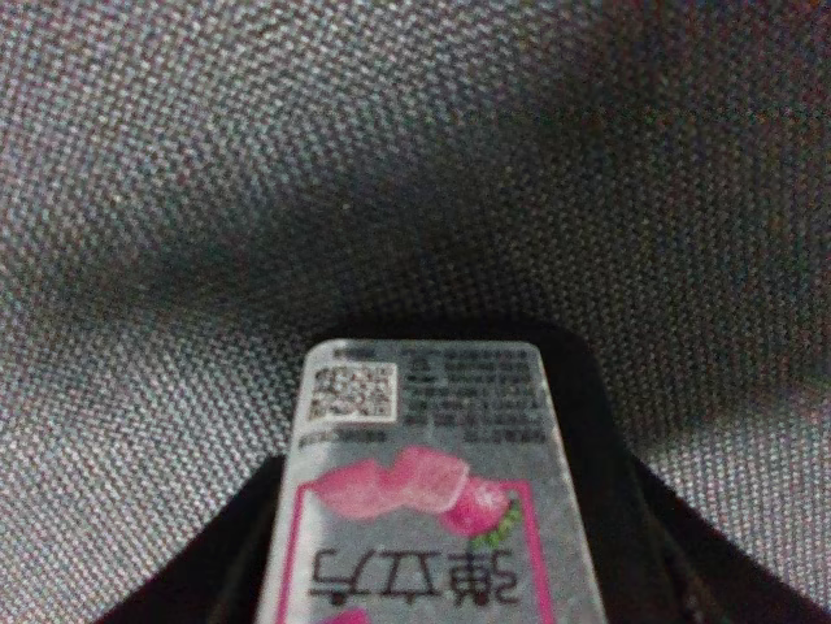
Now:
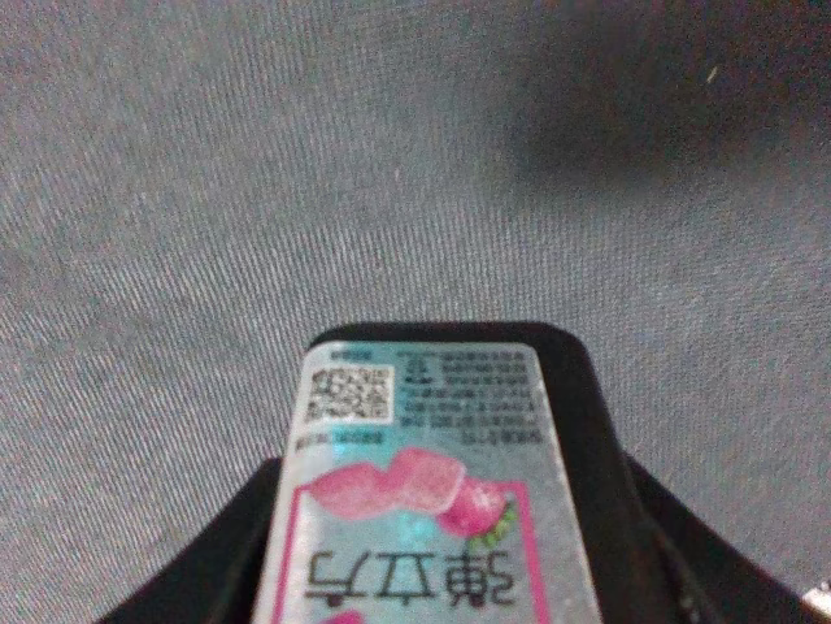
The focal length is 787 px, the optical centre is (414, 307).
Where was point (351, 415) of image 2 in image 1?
moved
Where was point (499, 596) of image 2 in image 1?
moved
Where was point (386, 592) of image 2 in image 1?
moved
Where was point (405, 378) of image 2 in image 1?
moved
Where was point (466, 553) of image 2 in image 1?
moved
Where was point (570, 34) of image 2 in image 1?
out of view
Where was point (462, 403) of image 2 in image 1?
moved
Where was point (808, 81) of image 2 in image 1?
out of view
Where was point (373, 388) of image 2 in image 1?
moved
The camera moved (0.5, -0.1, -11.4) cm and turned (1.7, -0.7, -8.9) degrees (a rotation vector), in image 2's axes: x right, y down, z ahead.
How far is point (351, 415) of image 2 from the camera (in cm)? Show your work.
Same point in image 1: it moved, so can't triangulate
Estimated depth ~ 9.3 cm
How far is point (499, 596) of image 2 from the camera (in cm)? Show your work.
Same point in image 1: it moved, so can't triangulate
Estimated depth ~ 7.5 cm
